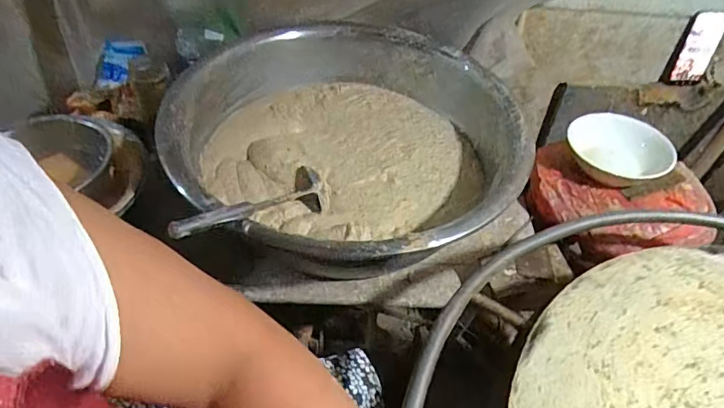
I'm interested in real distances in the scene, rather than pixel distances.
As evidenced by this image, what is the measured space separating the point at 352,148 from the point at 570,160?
44.0 cm

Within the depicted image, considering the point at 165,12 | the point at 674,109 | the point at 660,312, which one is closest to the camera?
the point at 660,312

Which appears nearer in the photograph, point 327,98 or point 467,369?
point 327,98

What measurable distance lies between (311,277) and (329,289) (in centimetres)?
3.6

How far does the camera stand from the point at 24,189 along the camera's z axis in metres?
0.191

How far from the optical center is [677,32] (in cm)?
104.7

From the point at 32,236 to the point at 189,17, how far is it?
37.33 inches

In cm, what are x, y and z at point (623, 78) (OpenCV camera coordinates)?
(60.1, -28.8, 112.8)

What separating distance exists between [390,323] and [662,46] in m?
1.009

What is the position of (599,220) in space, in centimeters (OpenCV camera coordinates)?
(33.9, 2.4, 69.7)

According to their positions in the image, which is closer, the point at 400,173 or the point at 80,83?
the point at 400,173

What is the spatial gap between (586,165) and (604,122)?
0.303 feet

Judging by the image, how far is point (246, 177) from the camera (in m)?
0.849

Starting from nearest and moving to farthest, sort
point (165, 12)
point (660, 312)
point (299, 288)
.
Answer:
1. point (660, 312)
2. point (299, 288)
3. point (165, 12)

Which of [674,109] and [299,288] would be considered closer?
[299,288]

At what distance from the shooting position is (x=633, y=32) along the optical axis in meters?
1.053

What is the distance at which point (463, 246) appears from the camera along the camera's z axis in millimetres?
879

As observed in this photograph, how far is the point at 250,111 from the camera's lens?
3.181ft

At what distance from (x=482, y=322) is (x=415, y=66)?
698mm

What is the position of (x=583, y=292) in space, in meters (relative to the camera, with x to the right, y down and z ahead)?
(0.254, 0.101, 0.561)

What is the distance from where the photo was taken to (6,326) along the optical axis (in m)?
0.168

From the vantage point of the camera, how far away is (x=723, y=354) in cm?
51.5

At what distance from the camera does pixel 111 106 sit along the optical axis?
1037 mm
